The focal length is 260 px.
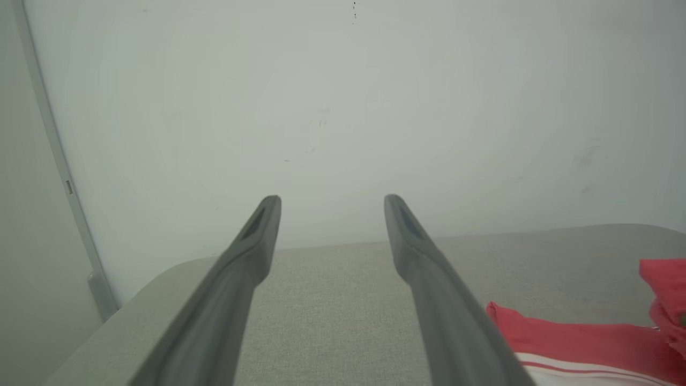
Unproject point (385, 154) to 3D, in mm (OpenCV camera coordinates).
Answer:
(114, -80, 703)

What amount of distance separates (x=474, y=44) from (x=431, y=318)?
749 mm

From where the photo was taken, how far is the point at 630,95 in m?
0.69

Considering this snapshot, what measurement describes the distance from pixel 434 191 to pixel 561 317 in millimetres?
450

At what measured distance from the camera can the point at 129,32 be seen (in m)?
0.60

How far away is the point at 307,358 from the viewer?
292 millimetres

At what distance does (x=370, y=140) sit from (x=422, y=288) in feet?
2.09

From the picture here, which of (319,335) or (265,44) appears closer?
(319,335)

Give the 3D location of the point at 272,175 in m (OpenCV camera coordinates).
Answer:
(-0.189, -0.024, 0.709)

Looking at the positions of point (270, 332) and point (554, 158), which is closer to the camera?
point (270, 332)

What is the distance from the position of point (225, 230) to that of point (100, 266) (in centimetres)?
42.6

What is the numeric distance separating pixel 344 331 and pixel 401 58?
1.966ft

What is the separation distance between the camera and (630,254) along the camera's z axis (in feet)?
1.38

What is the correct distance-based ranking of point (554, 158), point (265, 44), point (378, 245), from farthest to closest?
point (554, 158) > point (265, 44) > point (378, 245)

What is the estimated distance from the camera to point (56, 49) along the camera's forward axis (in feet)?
1.98

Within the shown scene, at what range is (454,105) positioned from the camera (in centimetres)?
67.5

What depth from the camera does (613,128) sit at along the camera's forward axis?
709 millimetres

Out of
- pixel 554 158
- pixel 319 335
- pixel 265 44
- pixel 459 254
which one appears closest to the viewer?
pixel 319 335

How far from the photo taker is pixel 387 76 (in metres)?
0.65

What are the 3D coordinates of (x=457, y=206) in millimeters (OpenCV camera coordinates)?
(329, 64, 753)

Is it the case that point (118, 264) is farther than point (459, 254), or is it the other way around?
point (118, 264)

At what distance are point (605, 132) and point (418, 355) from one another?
85.2 centimetres

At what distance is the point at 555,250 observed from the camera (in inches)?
18.01
